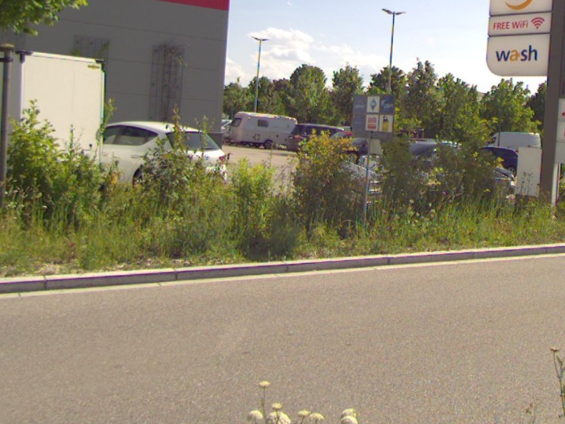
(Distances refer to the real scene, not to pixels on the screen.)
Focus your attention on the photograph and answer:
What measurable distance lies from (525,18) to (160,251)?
8691mm

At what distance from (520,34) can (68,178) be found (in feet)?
27.5

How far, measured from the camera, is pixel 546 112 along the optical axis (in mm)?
12207

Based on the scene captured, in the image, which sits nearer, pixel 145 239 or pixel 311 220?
pixel 145 239

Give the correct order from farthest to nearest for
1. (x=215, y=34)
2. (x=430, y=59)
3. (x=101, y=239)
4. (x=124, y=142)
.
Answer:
(x=430, y=59)
(x=215, y=34)
(x=124, y=142)
(x=101, y=239)

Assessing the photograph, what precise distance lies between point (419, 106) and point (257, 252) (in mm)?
28868

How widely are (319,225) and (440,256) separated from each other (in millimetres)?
1537

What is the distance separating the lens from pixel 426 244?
309 inches

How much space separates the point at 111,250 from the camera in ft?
23.5

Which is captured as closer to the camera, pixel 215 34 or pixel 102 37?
pixel 102 37

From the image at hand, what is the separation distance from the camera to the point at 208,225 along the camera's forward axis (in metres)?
7.45

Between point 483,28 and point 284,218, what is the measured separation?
6999 mm

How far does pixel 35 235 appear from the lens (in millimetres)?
7671

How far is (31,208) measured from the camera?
896cm

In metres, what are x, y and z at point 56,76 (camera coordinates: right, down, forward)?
(-3.71, -2.16, 11.84)

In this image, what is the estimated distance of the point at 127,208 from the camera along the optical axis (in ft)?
30.9

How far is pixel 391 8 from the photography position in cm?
3736

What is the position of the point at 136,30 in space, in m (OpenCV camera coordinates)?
(-4.69, -5.65, 22.79)

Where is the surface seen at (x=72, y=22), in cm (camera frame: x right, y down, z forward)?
(-644, -563, 2193)

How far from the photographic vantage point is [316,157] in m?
8.98

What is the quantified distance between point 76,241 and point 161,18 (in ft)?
56.8

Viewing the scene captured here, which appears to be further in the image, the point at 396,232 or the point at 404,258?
the point at 396,232

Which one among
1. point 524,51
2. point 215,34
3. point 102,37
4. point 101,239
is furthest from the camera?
point 215,34
